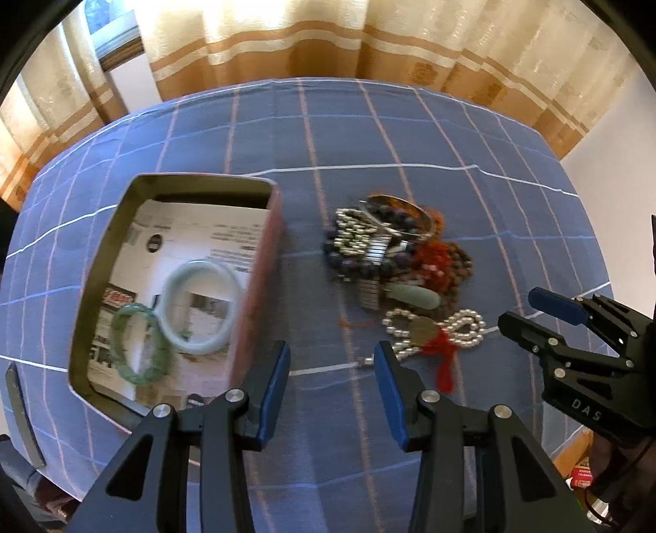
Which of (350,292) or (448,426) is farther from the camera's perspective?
(350,292)

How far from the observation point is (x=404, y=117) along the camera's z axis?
0.894 ft

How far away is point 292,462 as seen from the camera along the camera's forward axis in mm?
150

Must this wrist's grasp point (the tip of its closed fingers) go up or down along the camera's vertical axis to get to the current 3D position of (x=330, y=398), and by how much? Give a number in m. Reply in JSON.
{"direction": "down", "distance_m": 0.050}

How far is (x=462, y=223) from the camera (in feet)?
0.746

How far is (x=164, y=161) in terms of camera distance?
0.722 ft

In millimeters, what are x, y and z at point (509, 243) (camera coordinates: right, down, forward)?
(199, -43, 227)

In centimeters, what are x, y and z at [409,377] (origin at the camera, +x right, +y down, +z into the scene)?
(3.0, 3.6, 8.7)

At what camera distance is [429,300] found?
0.180 metres

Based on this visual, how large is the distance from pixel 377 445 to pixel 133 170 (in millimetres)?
381

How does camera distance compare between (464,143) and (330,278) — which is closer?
(330,278)

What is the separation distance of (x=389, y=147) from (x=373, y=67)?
523 millimetres

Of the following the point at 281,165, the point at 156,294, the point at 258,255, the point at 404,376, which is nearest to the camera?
the point at 404,376

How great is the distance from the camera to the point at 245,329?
14.5cm

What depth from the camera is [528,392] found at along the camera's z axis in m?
0.178

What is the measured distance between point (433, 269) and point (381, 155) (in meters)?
0.146

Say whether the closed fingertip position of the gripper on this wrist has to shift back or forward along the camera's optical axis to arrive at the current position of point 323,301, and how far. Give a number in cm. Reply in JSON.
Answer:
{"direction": "forward", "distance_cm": 6.2}

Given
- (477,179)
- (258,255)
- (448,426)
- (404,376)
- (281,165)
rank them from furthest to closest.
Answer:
(477,179) → (281,165) → (258,255) → (404,376) → (448,426)

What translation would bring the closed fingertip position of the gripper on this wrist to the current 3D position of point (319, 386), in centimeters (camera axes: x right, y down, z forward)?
(-0.8, 4.0, 4.1)

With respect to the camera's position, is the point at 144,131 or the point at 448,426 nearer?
the point at 448,426

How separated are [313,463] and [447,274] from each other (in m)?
0.178

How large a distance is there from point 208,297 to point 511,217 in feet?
1.106

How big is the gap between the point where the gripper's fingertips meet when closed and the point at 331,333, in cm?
5.5

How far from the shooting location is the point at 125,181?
0.208m

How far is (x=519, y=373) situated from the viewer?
0.603 feet

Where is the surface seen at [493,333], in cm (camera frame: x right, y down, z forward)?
(15.1, 4.8, 19.5)

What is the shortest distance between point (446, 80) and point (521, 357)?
85.5cm
